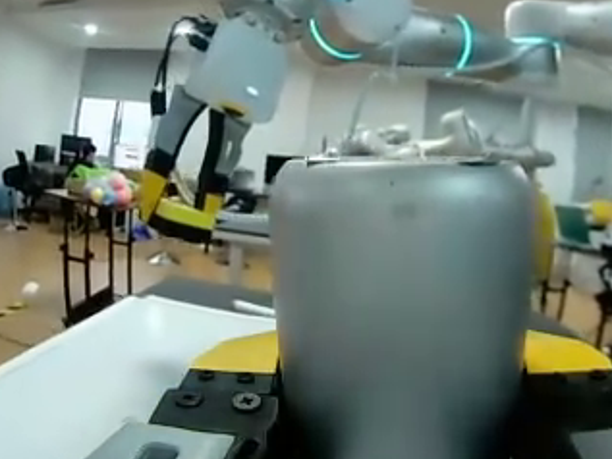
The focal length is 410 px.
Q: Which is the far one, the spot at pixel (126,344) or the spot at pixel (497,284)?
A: The spot at pixel (126,344), by depth.
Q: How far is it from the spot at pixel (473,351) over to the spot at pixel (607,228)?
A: ~468.3 cm
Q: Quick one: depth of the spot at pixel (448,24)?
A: Roughly 50.5 cm.
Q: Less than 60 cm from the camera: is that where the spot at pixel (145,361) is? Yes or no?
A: Yes.
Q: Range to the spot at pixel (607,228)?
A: I'd estimate 353.4 cm.
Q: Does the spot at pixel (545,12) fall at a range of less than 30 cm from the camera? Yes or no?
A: No.
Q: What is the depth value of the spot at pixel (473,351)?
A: Estimated at 6.6 cm.
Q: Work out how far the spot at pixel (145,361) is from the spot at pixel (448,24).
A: They're about 58.1 cm apart.
